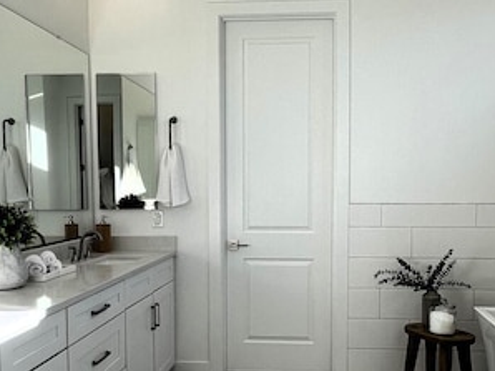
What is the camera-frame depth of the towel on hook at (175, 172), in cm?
373.0
